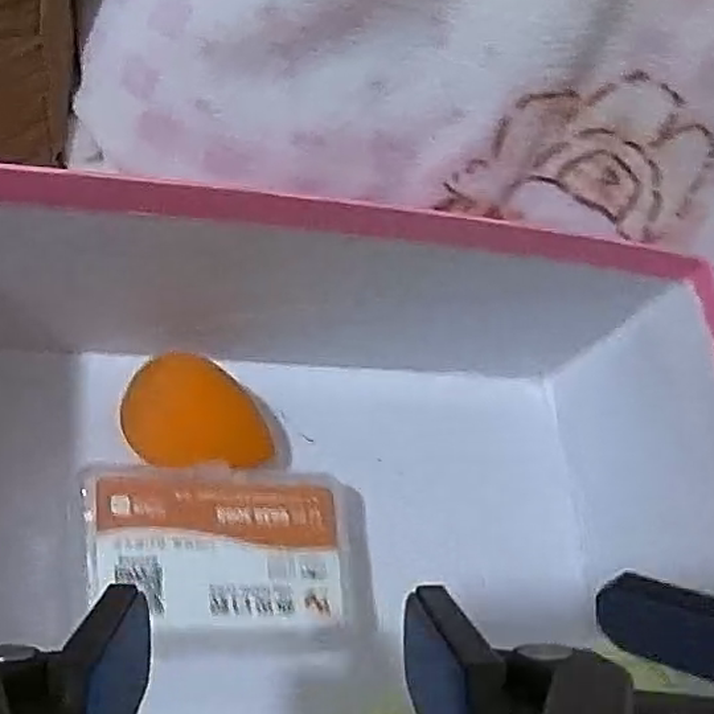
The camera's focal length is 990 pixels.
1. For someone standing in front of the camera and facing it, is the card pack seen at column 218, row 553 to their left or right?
right
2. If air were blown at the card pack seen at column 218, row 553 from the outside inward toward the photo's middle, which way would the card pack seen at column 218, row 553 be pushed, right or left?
right
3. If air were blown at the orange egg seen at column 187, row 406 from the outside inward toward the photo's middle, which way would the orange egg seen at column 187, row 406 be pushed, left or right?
right
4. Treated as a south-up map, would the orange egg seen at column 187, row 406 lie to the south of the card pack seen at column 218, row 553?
yes
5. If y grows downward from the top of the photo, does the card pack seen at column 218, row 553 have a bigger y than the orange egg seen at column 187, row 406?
yes
